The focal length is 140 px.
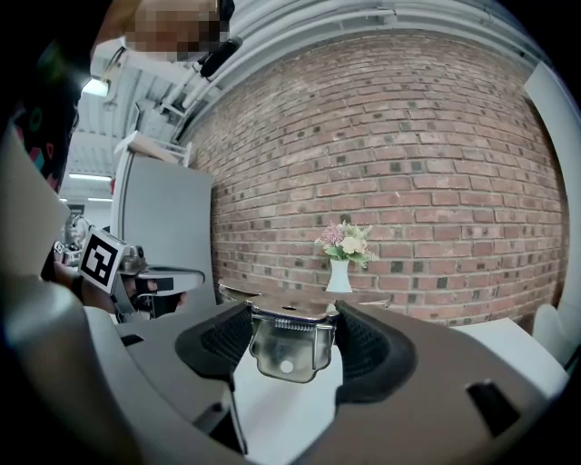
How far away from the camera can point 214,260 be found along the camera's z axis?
0.930 m

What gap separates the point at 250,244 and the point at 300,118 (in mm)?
736

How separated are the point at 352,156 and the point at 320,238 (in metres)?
0.372

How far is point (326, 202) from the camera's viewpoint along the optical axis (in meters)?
0.544

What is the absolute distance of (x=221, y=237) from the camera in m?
0.880

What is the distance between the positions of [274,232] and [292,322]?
1.966 feet

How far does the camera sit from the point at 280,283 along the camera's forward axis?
65.2 cm

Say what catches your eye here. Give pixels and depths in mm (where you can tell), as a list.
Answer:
- clip [288, 345]: 77 mm
- brick wall [435, 153]

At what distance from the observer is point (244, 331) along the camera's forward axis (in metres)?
0.077

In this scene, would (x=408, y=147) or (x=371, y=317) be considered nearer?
(x=371, y=317)

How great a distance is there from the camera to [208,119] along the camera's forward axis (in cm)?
111.6

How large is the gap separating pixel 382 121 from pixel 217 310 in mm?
749

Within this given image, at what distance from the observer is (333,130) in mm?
521

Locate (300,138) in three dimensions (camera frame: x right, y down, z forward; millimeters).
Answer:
(38, -464, 597)

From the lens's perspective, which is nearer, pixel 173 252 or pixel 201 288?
pixel 173 252

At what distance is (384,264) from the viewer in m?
0.443

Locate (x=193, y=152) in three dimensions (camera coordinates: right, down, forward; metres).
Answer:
(-1.107, -0.902, 1.206)

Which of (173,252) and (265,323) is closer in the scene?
(265,323)
